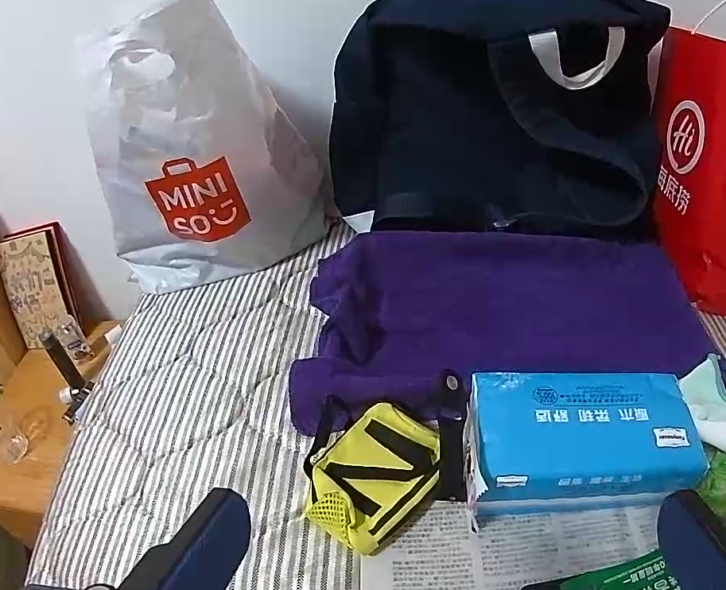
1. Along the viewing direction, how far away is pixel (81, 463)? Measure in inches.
About 14.3 in
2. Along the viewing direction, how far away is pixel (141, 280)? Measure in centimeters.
About 54.3 cm
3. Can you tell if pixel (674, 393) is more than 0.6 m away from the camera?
No
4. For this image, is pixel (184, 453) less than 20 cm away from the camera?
No
